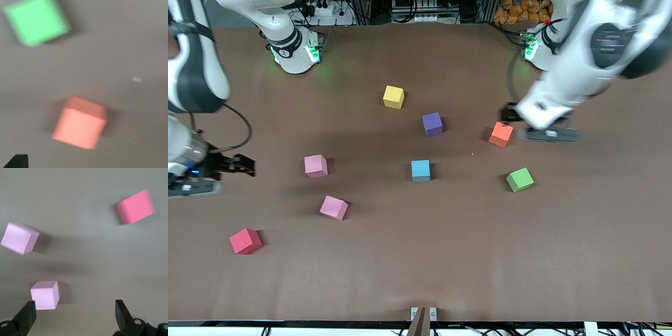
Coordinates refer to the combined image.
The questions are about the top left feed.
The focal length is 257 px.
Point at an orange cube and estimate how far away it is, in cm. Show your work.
Position in the image: (79, 122)
Edges: (73, 144), (89, 101)
Size in pixels = √((89 - 73)² + (144 - 101)²) = 46 px
Physical size ≈ 7.9 cm
Distance from the camera = focal length · physical size / size in pixels = 257 · 7.9 / 46 = 44.1 cm
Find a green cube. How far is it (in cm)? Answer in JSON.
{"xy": [37, 19], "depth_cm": 36.6}
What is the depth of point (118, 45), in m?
0.44
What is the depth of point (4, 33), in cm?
42.4
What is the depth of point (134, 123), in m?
0.49
